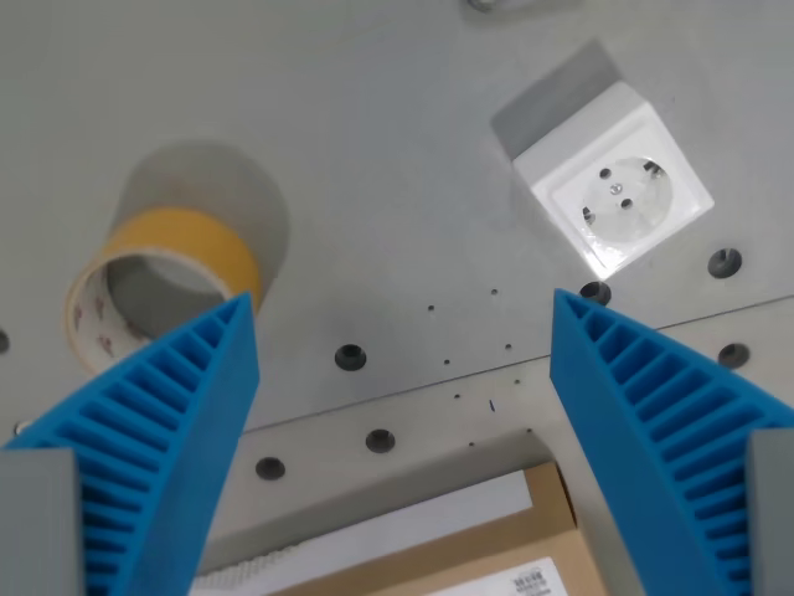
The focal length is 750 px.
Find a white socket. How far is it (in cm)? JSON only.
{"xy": [613, 180], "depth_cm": 35.2}
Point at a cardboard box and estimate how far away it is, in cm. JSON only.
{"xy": [530, 551], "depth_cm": 41.5}
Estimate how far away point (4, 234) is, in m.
0.39
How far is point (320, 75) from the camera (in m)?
0.36
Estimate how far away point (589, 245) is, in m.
0.35
